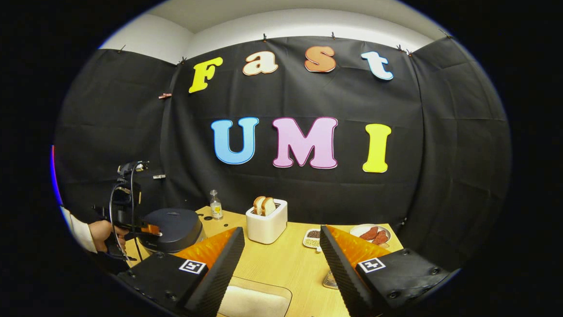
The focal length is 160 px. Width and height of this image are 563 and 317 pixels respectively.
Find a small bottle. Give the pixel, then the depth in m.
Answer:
[215,204], 0.727 m

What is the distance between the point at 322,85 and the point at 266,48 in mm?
504

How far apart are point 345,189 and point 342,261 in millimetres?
799

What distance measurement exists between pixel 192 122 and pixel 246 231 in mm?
850

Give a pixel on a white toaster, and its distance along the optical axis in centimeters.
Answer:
(266, 224), 53.5 centimeters

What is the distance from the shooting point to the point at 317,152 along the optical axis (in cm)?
81.4

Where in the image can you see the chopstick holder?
(330, 280)

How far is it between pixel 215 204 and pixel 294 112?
699 millimetres

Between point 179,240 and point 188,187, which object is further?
point 188,187

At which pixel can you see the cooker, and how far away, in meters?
(174, 229), 0.342 meters

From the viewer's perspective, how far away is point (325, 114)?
796 millimetres

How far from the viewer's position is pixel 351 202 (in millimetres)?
794

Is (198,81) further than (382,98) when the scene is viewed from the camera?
Yes

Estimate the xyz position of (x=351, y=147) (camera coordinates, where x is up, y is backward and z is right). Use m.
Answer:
(0.068, -0.782, 0.380)

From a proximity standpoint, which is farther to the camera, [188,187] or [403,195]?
[188,187]

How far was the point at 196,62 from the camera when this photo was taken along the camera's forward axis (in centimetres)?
88.1

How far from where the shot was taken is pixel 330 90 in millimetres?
782

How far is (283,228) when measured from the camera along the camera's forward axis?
0.654 m

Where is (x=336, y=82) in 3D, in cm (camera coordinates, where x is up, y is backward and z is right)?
(50.9, -77.2, 32.3)

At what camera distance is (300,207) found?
2.773ft

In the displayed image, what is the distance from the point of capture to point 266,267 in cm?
40.1
